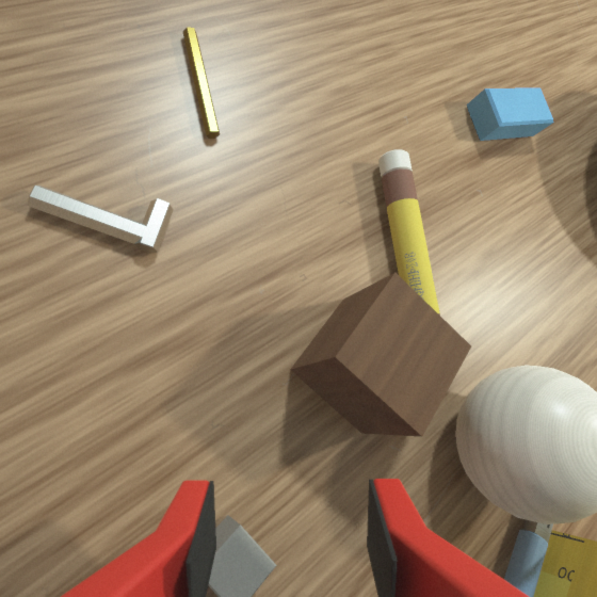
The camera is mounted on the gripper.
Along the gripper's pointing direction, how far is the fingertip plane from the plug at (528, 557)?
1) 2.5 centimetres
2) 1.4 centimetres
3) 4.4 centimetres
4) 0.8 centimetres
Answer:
3
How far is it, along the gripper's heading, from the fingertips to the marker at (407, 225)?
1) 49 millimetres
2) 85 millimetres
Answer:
2
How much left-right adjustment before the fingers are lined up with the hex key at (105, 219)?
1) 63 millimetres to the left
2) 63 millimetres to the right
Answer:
1
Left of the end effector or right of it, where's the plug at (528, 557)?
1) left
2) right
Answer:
2
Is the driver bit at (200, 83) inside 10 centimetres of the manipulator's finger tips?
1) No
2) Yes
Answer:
1
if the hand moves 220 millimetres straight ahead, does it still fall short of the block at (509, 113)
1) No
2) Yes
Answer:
1
